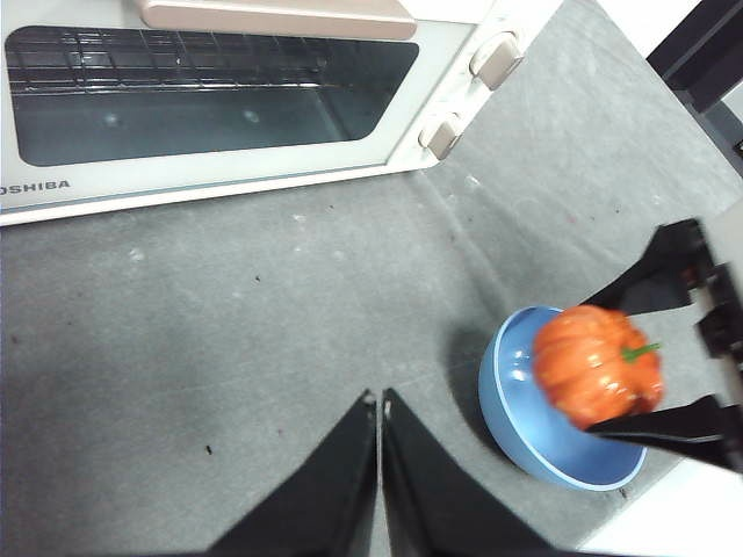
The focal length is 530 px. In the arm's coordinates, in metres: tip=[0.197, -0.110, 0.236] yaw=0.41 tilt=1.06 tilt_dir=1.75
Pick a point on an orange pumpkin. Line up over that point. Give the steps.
Orange pumpkin: pixel (597, 366)
Going straight down, the gripper lands: below the picture
Gap right in the picture ~ 0.183 m
Gap up in the picture ~ 0.100 m
Picture right, in the arm's axes = (cos(yaw), sin(yaw)) = (cos(0.41), sin(0.41)) = (0.917, 0.399)
Picture up, in the arm's axes = (-sin(yaw), cos(yaw)) = (-0.399, 0.917)
Move = gap right * picture right + gap up * picture up = 0.183 * (0.917, 0.399) + 0.100 * (-0.399, 0.917) = (0.128, 0.165) m
Goal = tip + move = (0.197, -0.110) + (0.128, 0.165) = (0.325, 0.055) m
Distance to move = sqrt(0.128**2 + 0.165**2) = 0.209 m
Lined up already (within 0.02 m)? 0.209 >= 0.02, so no
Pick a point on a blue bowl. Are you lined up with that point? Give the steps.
Blue bowl: pixel (565, 457)
Going straight down, the gripper lands: below the picture
Gap right in the picture ~ 0.232 m
Gap up in the picture ~ 0.083 m
Picture right, in the arm's axes = (cos(yaw), sin(yaw)) = (cos(0.41), sin(0.41)) = (0.917, 0.399)
Picture up, in the arm's axes = (-sin(yaw), cos(yaw)) = (-0.399, 0.917)
Move = gap right * picture right + gap up * picture up = 0.232 * (0.917, 0.399) + 0.083 * (-0.399, 0.917) = (0.180, 0.169) m
Goal = tip + move = (0.197, -0.110) + (0.180, 0.169) = (0.377, 0.059) m
Distance to move = sqrt(0.180**2 + 0.169**2) = 0.247 m
Lined up (within 0.02 m)? 0.247 >= 0.02, so no
